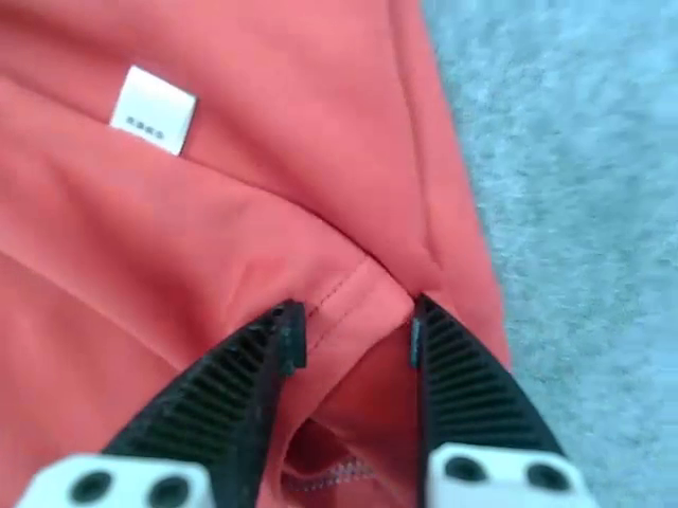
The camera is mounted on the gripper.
**Question:** For this image, determine the depth of the red shirt @ (213, 234). (Unit: millimeters)
**Answer:** It's 132 mm away.

**Question:** What distance is there between the white tag @ (154, 109) and the red shirt @ (213, 234) in millimeters?
**Answer:** They're about 35 mm apart.

**Question:** How far apart, point to point, are pixel (190, 424) and pixel (41, 50) in millimeters?
**Answer:** 99 mm or so.

**Question:** In this image, is the white tag @ (154, 109) over 60 mm away from the camera? True or false?
**Answer:** True

